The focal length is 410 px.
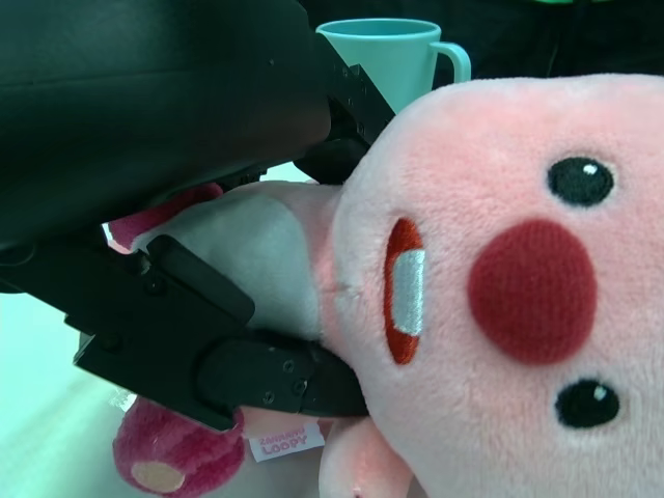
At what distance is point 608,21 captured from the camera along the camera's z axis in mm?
524

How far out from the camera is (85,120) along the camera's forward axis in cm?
5.6

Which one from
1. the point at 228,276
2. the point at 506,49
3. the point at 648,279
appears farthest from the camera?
the point at 506,49

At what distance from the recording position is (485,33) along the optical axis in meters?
0.55

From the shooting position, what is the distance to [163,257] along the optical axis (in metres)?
0.07

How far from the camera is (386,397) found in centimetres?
7.3

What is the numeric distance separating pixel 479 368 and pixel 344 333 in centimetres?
2.6

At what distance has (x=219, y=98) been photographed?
66mm

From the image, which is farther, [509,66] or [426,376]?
[509,66]

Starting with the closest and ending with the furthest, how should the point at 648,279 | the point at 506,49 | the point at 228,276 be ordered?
the point at 648,279 < the point at 228,276 < the point at 506,49

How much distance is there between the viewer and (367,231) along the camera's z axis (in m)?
0.07

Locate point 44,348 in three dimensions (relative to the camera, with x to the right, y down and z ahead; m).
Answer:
(-0.129, 0.043, 0.178)

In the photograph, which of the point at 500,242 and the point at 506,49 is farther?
the point at 506,49

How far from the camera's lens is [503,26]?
0.54 metres

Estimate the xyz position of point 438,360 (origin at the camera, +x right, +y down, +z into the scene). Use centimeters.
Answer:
(1.6, 1.8, 6.6)

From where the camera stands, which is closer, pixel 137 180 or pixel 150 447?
pixel 137 180

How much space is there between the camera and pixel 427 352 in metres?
0.07

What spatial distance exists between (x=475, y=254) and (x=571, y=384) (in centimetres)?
2.3

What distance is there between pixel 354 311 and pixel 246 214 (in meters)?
0.03

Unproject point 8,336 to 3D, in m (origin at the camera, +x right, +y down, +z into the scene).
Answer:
(-0.147, 0.039, 0.182)

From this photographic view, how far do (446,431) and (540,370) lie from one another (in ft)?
0.06

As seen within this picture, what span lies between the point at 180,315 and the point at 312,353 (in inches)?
1.06
